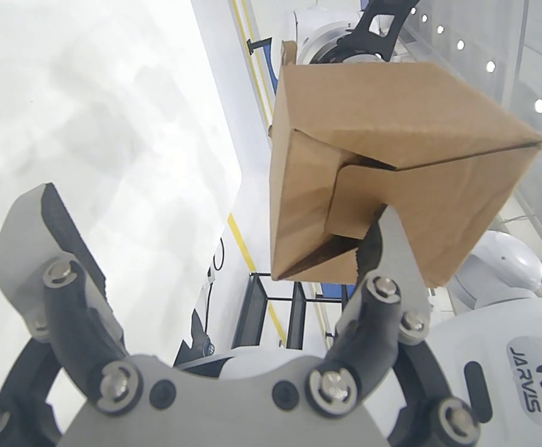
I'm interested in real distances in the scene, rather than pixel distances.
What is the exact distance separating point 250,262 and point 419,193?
7.740 feet

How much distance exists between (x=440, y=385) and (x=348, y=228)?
0.060 meters

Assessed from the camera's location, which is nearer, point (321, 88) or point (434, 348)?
point (321, 88)

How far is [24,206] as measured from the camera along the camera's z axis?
0.253 ft

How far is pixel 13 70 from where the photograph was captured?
0.200 m

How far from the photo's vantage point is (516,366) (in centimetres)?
35.7

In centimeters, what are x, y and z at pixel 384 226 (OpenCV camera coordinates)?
(4.1, 0.1, 11.2)

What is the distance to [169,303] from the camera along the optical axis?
442 mm

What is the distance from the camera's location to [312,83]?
0.402 ft

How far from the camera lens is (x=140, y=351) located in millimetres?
374

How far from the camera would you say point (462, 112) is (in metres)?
0.106

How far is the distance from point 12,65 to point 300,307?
2193 millimetres

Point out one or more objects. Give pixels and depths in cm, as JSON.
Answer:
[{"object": "carton", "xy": [401, 152], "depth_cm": 10.1}]

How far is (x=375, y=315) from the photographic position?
8.1 cm

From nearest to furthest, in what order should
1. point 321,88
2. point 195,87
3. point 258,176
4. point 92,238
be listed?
1. point 321,88
2. point 92,238
3. point 195,87
4. point 258,176

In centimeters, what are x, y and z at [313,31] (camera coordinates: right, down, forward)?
(4.2, -18.0, 25.8)

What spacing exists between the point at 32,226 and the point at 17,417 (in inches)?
1.86

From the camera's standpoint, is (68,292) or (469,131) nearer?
(68,292)
